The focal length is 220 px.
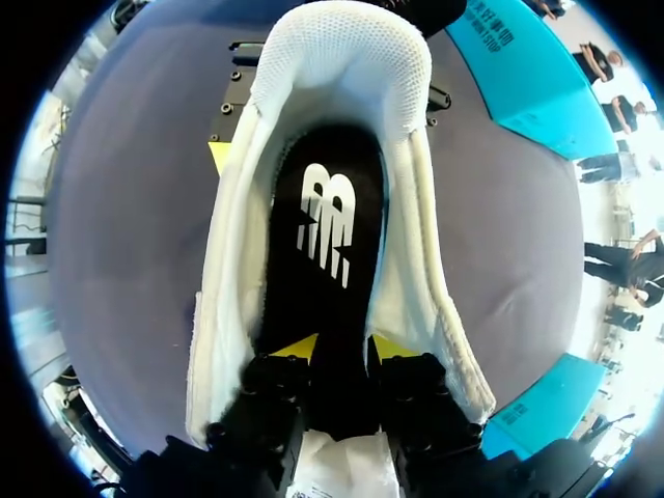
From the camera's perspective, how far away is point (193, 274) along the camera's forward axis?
0.13 metres

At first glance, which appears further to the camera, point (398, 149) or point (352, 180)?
point (352, 180)

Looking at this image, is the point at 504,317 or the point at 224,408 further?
the point at 504,317

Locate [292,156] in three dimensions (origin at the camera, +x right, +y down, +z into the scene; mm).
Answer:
(-28, -50, 101)

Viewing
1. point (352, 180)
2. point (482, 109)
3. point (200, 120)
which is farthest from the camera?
point (482, 109)

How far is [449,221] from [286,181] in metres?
0.13

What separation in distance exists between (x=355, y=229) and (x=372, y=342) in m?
0.06

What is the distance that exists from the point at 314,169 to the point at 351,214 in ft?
0.09

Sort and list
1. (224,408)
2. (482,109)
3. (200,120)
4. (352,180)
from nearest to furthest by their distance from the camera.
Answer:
(224,408), (352,180), (200,120), (482,109)

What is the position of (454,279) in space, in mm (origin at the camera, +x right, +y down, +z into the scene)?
(93, 21, 171)

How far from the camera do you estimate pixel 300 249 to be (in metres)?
0.11

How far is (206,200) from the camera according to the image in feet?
0.42

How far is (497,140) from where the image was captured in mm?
178

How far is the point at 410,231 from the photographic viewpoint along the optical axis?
0.07 meters

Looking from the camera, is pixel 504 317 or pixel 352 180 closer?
pixel 352 180

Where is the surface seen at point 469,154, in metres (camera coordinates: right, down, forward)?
(0.118, -0.097, 0.169)

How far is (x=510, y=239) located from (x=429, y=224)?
19.4 cm

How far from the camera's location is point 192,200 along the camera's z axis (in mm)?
127

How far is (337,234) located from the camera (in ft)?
0.34

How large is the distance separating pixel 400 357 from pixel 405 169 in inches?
2.83

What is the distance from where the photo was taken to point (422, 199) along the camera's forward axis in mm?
62

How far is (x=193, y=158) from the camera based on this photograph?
0.12 meters
